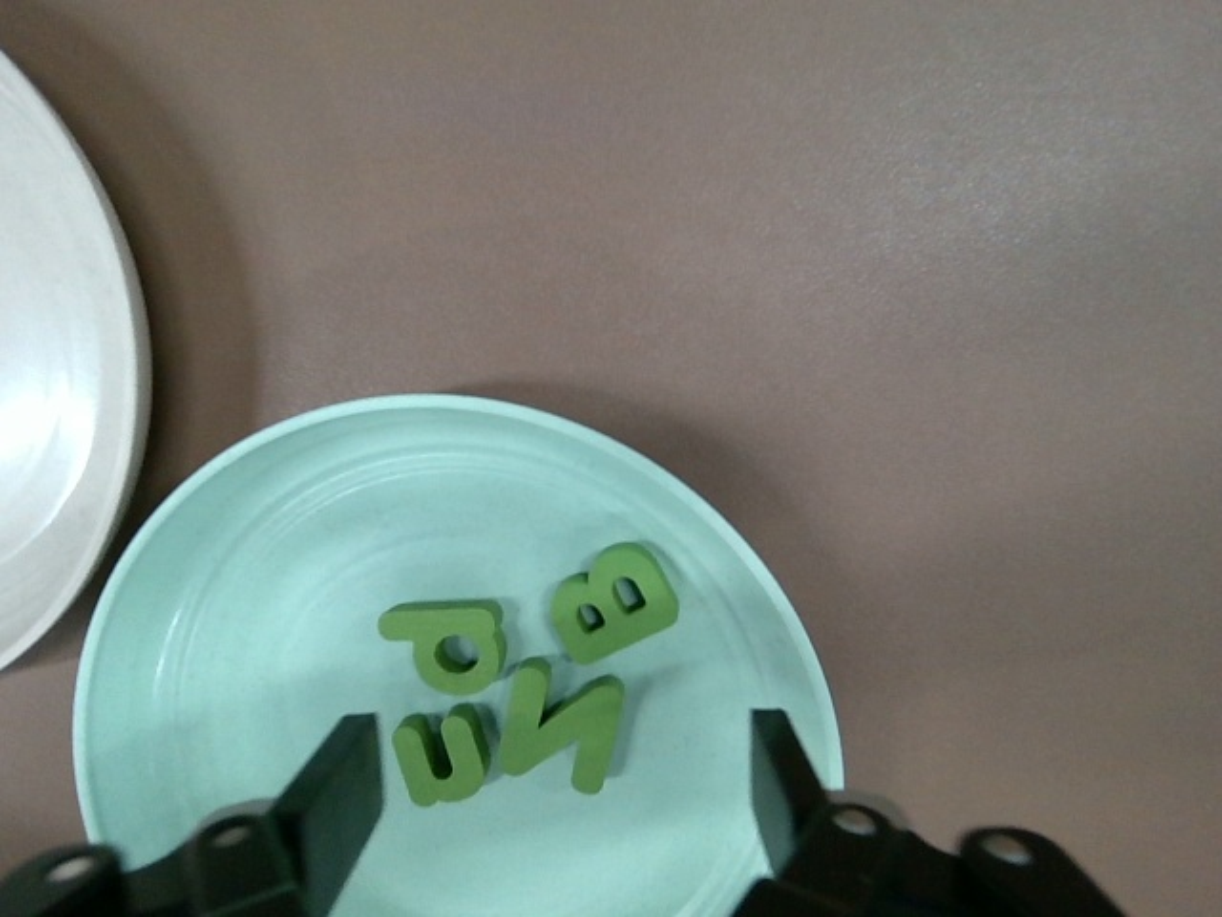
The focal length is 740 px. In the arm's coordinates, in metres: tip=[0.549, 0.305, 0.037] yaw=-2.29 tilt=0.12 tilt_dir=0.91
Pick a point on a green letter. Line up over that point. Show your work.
Green letter: at (537, 734)
Spot straight below the gripper: (587, 671)
Gap right in the image ≈ -0.013 m
Gap up in the image ≈ -0.018 m
Image right, in the arm's axes = (cos(yaw), sin(yaw)) = (cos(-2.29), sin(-2.29)) = (-0.659, -0.752)
Image up, in the arm's axes = (-sin(yaw), cos(yaw)) = (0.752, -0.659)
Move = gap right * image right + gap up * image up = -0.013 * (-0.659, -0.752) + (-0.018) * (0.752, -0.659) = (-0.005, 0.022) m
Target = tip + move = (0.549, 0.305) + (-0.005, 0.022) = (0.544, 0.327) m
Distance to move = sqrt((-0.005)^2 + 0.022^2) = 0.023 m
Lined up before moving (within 0.02 m)? 0.023 >= 0.02, so no
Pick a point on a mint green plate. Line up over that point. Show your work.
Mint green plate: at (231, 648)
Spot straight below the gripper: (587, 671)
Gap right in the image ≈ -0.103 m
Gap up in the image ≈ 0.001 m
Image right, in the arm's axes = (cos(yaw), sin(yaw)) = (cos(-2.29), sin(-2.29)) = (-0.659, -0.752)
Image up, in the arm's axes = (-sin(yaw), cos(yaw)) = (0.752, -0.659)
Move = gap right * image right + gap up * image up = -0.103 * (-0.659, -0.752) + 0.001 * (0.752, -0.659) = (0.069, 0.077) m
Target = tip + move = (0.549, 0.305) + (0.069, 0.077) = (0.618, 0.382) m
Distance to move = sqrt(0.069^2 + 0.077^2) = 0.103 m
Lined up before moving (within 0.02 m)? 0.103 >= 0.02, so no
